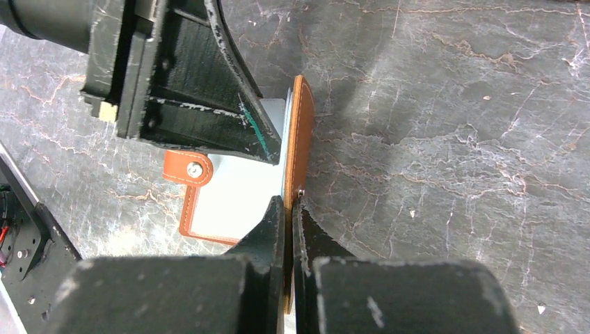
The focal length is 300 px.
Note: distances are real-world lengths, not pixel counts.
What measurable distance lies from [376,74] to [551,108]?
92mm

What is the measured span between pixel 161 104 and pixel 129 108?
15mm

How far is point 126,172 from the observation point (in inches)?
11.58

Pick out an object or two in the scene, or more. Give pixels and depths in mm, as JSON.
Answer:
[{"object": "grey desk", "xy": [453, 139], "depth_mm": 169}, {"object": "card holder", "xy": [303, 118], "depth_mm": 137}]

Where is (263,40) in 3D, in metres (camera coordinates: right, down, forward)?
(-0.024, -0.100, 0.235)

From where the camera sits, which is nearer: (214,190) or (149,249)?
(214,190)

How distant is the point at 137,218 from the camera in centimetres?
28.0

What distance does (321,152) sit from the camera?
0.668 feet

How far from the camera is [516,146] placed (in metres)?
0.15

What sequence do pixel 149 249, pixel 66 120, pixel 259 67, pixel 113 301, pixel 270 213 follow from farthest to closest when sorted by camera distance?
pixel 66 120, pixel 149 249, pixel 259 67, pixel 270 213, pixel 113 301

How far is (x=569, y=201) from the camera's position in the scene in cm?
14.4

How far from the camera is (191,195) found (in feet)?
0.66

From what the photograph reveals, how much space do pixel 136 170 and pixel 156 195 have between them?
0.04 meters

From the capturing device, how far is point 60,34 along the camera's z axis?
0.436 feet

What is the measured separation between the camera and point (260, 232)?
97 mm

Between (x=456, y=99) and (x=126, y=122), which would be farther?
(x=456, y=99)

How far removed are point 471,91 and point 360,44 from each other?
75 mm

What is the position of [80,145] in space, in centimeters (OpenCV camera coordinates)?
(-24.0, -2.5, 33.5)
